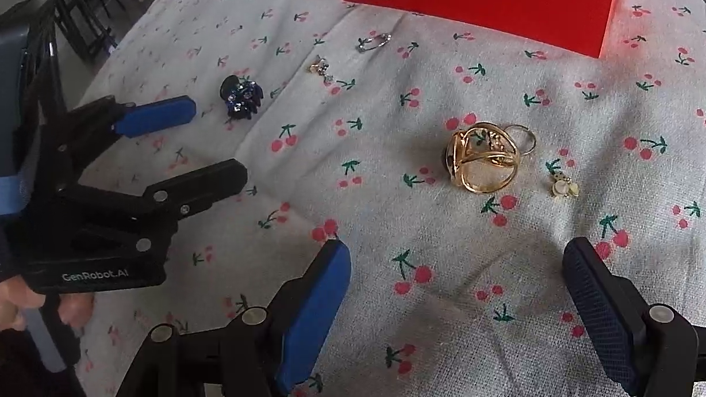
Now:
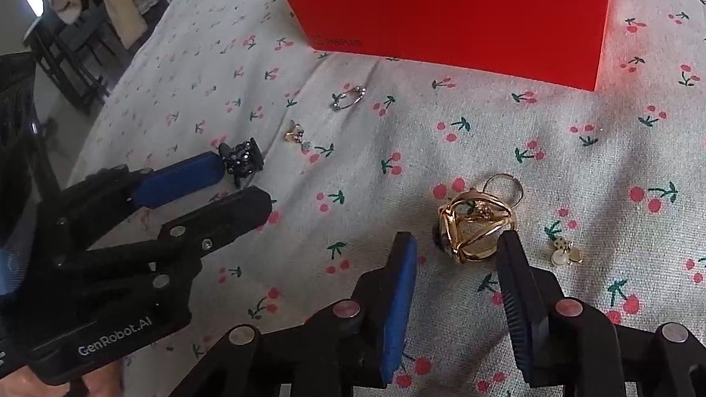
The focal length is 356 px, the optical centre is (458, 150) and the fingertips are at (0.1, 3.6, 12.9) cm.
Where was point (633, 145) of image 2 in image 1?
[629, 103]
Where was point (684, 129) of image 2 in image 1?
[676, 96]
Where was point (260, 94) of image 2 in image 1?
[287, 33]
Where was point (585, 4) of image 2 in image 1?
out of view
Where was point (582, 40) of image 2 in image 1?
[591, 10]
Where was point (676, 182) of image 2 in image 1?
[666, 138]
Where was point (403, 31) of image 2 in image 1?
out of view
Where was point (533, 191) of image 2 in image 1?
[538, 131]
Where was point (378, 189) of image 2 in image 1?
[395, 118]
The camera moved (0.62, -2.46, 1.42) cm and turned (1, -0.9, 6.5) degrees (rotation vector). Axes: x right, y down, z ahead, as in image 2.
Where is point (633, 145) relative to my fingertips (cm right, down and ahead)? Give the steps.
Same point in image 1: (629, 103)
Lens distortion: too large to triangulate
Estimated depth ≈ 13.0 cm
Right of the camera ≈ 7.0 cm
Down from the camera ≈ -0.2 cm
From the fingertips = (right, down, depth) - fingertips = (7.0, -0.2, 13.0) - (0.1, 3.6, 12.9) = (6.9, -3.8, 0.1) cm
If I closed now, would that point be between the fingertips? no
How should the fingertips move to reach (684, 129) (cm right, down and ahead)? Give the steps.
Same point in image 1: (676, 96)
Lens distortion: too large to triangulate
Estimated depth ≈ 12.7 cm
Right of the camera ≈ 9.4 cm
Down from the camera ≈ -0.9 cm
From the fingertips = (right, down, depth) - fingertips = (9.4, -0.9, 12.7) - (0.1, 3.6, 12.9) = (9.3, -4.5, -0.2) cm
If I closed now, would that point be between the fingertips? no
